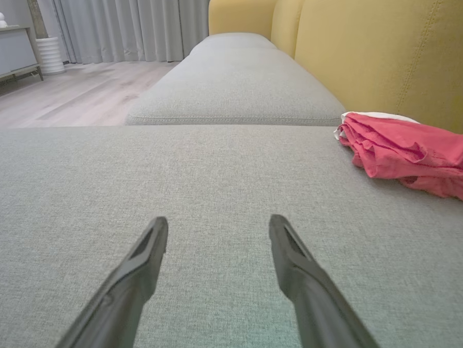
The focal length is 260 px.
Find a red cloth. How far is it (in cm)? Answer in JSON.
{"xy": [447, 163], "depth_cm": 21.9}
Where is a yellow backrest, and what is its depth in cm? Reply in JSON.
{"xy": [433, 59], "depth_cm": 43.6}
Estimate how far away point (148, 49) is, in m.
3.37
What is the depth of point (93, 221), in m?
0.21
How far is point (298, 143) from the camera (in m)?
0.34
